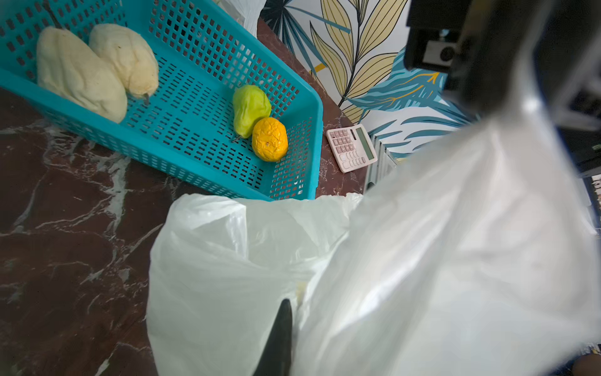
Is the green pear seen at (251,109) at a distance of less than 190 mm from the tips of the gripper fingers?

No.

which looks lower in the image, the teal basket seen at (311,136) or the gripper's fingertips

The gripper's fingertips.

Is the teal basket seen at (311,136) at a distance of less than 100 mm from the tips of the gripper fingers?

No.

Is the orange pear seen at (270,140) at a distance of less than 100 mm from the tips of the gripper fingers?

No.

